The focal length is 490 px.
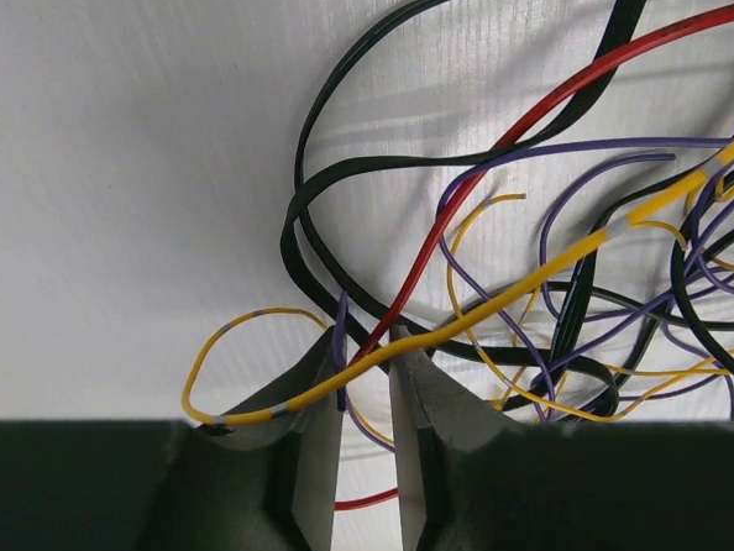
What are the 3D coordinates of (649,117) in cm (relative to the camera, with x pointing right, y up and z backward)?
(7.6, 4.2, -12.9)

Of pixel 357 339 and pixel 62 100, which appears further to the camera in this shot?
pixel 357 339

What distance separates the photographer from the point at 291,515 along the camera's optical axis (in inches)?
2.45

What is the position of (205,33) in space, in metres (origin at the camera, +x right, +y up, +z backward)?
(-0.037, 0.055, -0.110)

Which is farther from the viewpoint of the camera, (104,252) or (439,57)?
(104,252)

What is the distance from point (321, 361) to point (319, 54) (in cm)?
7.2

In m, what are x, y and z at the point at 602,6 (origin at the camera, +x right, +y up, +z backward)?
(0.055, 0.063, -0.113)

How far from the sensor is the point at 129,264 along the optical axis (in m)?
0.142

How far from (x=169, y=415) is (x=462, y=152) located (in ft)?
0.457

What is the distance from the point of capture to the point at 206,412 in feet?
0.589

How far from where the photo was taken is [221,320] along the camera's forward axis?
0.511 ft

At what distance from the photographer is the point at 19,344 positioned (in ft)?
0.510

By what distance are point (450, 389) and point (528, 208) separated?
0.233 feet

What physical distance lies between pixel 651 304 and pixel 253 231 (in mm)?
133

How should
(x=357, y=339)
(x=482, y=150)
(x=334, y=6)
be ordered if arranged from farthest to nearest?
(x=357, y=339), (x=482, y=150), (x=334, y=6)

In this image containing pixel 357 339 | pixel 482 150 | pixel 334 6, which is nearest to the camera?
pixel 334 6

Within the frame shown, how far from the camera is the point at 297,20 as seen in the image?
0.110 m

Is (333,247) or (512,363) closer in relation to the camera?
(333,247)

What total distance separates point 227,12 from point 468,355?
122mm

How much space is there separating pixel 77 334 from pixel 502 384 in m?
0.147

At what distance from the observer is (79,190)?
128 millimetres

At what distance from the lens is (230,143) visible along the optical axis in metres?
0.125

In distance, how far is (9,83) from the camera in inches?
4.45
